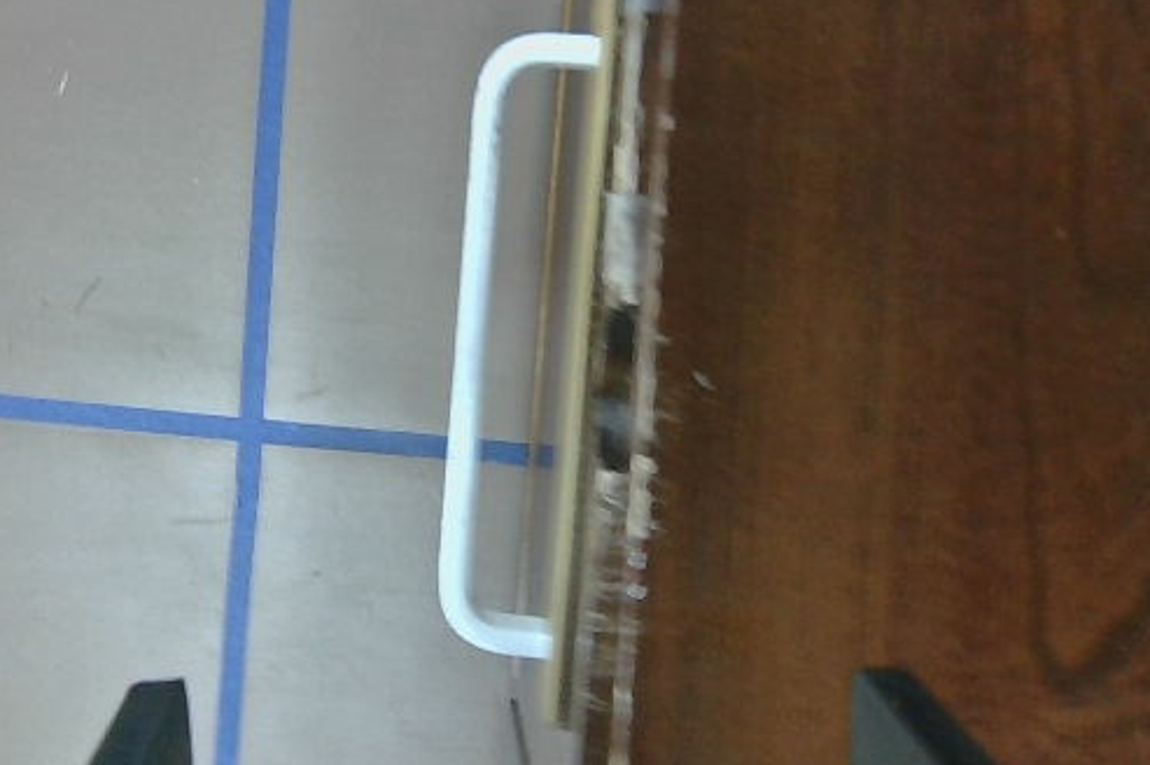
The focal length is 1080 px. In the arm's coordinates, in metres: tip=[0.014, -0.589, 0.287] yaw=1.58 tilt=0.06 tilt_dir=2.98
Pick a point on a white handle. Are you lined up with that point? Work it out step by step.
White handle: pixel (507, 633)
Going straight down, the gripper lands at: (471, 485)
Error right in the picture ≈ 0.008 m
Error up in the picture ≈ -0.038 m
Picture right, in the arm's axes = (cos(yaw), sin(yaw)) = (cos(1.58), sin(1.58)) = (-0.009, 1.000)
Picture up, in the arm's axes = (-sin(yaw), cos(yaw)) = (-1.000, -0.009)
Move = error right · picture right + error up · picture up = 0.008 · (-0.009, 1.000) + (-0.038) · (-1.000, -0.009) = (0.038, 0.008) m
Target = tip + move = (0.014, -0.589) + (0.038, 0.008) = (0.052, -0.581) m
Distance to move = √(0.038² + 0.008²) = 0.039 m
Lined up (within 0.02 m)? 0.039 ≥ 0.02, so no
